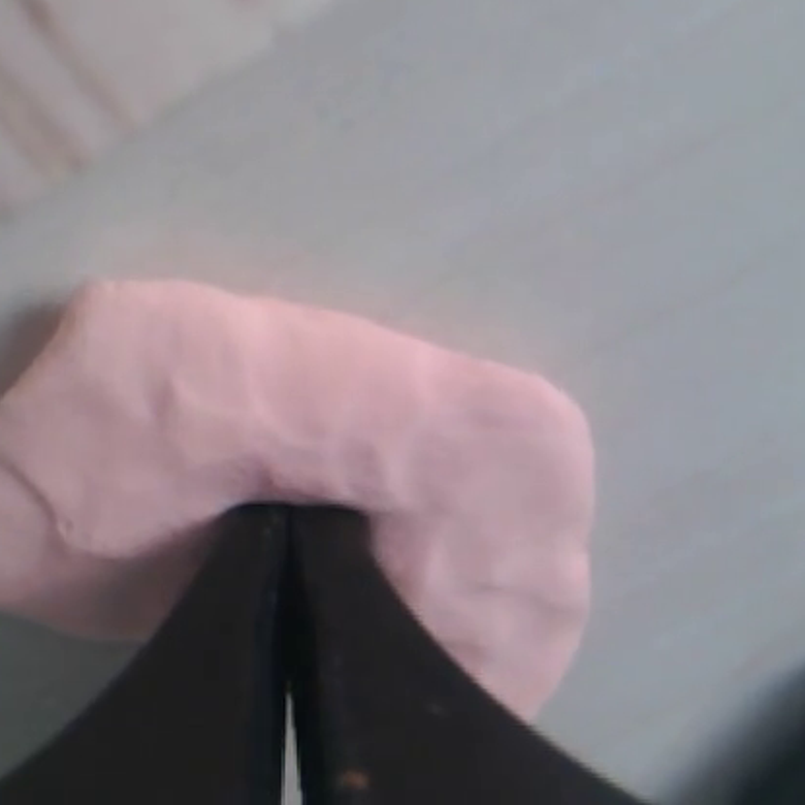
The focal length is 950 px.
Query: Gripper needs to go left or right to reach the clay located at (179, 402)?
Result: I'm going with left.
